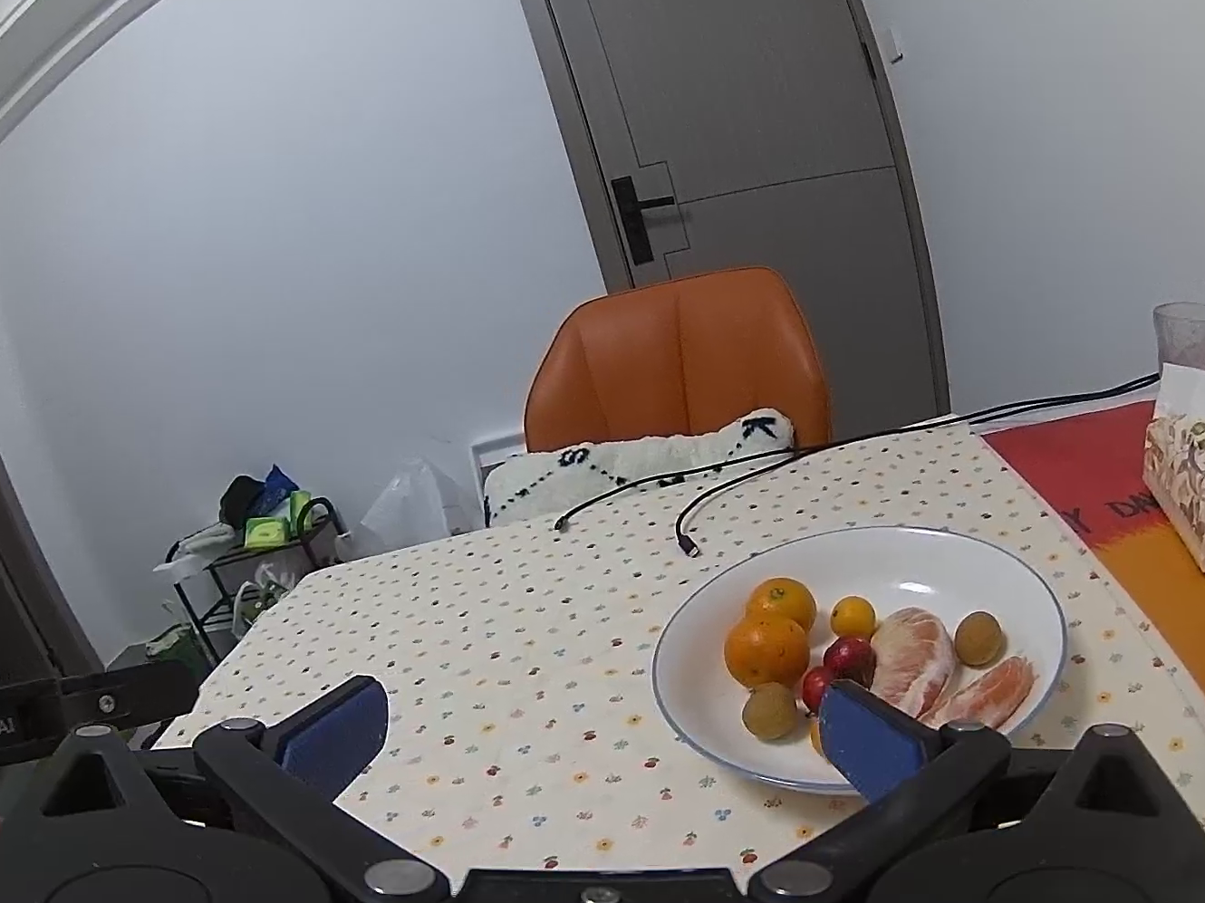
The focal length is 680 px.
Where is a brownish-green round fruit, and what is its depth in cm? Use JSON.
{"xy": [769, 714], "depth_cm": 30.4}
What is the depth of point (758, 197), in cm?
160.5
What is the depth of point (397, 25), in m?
1.451
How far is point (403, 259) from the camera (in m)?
1.744
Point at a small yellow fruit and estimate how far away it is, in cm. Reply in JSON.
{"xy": [854, 619], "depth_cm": 34.4}
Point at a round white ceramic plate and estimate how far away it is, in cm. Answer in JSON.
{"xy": [950, 574], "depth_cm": 34.9}
